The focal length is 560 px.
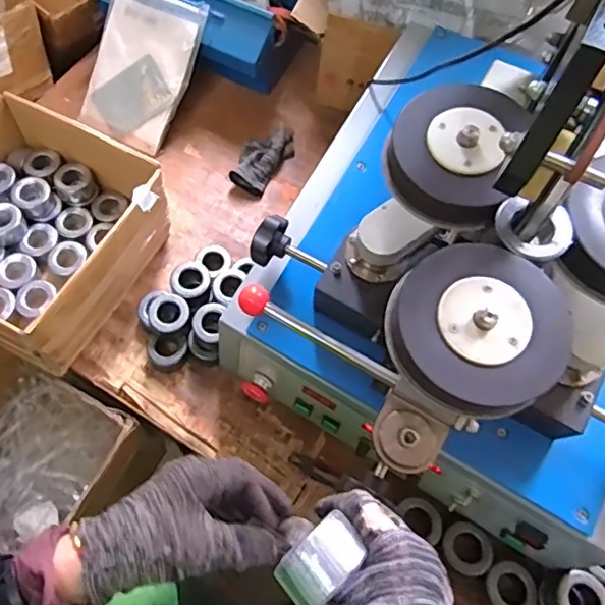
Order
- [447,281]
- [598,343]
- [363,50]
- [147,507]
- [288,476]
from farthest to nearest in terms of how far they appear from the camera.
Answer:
[363,50] → [288,476] → [598,343] → [447,281] → [147,507]

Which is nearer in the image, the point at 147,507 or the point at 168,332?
the point at 147,507

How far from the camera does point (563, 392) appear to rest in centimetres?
61.5

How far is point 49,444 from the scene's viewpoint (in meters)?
0.982

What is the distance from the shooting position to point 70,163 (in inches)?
35.63

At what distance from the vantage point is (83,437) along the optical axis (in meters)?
1.002

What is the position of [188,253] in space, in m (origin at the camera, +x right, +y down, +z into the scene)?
(-0.197, -0.088, 0.946)

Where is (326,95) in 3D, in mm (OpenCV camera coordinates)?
(42, -390, 1026)

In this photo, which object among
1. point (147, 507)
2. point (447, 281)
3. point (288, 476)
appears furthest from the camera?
point (288, 476)

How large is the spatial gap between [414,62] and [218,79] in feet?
1.408

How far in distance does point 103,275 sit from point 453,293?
511 millimetres

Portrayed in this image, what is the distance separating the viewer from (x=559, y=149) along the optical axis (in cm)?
44.5

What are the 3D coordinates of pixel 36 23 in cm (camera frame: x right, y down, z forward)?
(-50.9, -53.3, 97.8)

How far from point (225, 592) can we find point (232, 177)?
0.893 m

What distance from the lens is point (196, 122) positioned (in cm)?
103.2

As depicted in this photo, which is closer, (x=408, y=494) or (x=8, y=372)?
(x=408, y=494)

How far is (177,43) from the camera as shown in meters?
0.942

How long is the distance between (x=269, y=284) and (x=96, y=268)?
0.249 meters

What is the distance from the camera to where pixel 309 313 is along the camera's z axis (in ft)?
2.326

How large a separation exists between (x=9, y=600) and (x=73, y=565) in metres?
0.041

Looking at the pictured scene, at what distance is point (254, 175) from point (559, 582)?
0.723 meters

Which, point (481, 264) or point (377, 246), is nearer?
point (481, 264)

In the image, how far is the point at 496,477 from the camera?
669 millimetres
